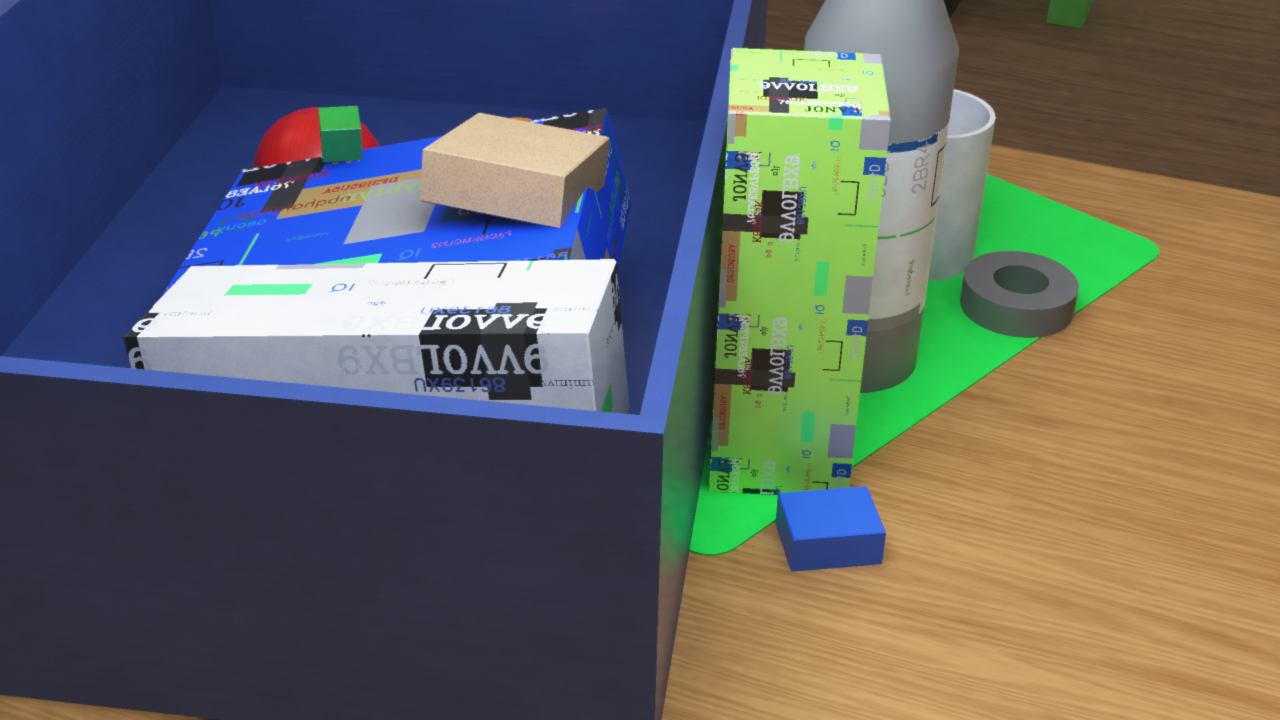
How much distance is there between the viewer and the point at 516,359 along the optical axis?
2.095 ft

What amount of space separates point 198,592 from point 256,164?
0.39m

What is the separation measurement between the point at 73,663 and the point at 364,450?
0.18 metres

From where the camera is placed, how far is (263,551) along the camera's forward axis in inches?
24.60

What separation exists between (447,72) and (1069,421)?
0.52 metres

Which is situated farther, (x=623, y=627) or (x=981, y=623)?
(x=981, y=623)

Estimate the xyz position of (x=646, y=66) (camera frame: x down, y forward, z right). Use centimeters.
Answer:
(-20.3, 113.3, 0.5)

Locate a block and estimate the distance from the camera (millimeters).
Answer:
(830,528), 761 millimeters

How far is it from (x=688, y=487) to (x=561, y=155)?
175mm

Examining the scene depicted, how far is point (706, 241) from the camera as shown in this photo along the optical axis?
27.63 inches

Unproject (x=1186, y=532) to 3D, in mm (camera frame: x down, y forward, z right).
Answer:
(84, 794, 266)

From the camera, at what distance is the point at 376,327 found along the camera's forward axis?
64.9 centimetres

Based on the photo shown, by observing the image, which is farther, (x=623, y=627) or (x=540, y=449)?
(x=623, y=627)

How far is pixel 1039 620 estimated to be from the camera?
742 millimetres

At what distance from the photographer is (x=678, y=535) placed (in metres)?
0.69

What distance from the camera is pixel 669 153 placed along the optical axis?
1109 millimetres

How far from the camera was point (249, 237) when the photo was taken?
0.84 metres
